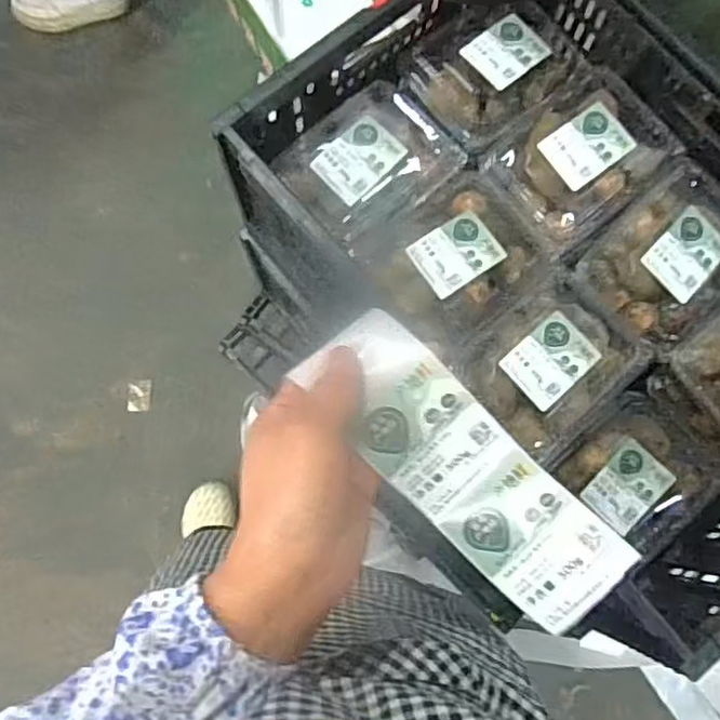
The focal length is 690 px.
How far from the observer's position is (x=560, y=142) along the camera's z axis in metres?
0.701

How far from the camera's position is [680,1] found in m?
1.777

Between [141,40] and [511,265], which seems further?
[141,40]

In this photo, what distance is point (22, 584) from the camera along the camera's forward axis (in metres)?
1.275

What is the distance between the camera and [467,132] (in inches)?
27.95

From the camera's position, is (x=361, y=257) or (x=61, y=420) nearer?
(x=361, y=257)

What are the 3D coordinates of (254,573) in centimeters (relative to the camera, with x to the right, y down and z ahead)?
(-4.4, 8.9, 29.1)

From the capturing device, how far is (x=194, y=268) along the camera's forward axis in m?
1.413

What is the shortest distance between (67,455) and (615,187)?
1.071 m

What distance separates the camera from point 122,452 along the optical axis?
134.9 cm

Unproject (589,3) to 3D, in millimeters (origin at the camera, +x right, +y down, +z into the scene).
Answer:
(233, -361, 703)

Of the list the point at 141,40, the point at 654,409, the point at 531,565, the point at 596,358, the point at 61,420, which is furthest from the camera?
the point at 141,40

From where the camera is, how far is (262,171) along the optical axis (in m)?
0.608

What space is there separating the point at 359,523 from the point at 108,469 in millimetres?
1119

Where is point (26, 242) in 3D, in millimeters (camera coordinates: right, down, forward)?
(-717, -252, 1492)

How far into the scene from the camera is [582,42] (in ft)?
2.390

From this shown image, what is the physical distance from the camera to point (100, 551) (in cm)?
132.1

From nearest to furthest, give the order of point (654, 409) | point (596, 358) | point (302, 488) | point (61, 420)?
point (302, 488)
point (596, 358)
point (654, 409)
point (61, 420)

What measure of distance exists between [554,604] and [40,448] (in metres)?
1.177

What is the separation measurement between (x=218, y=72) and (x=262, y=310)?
26.89 inches

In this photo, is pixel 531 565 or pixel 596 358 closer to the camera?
pixel 531 565

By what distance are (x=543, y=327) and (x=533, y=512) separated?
31.8 cm

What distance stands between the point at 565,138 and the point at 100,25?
4.092 ft
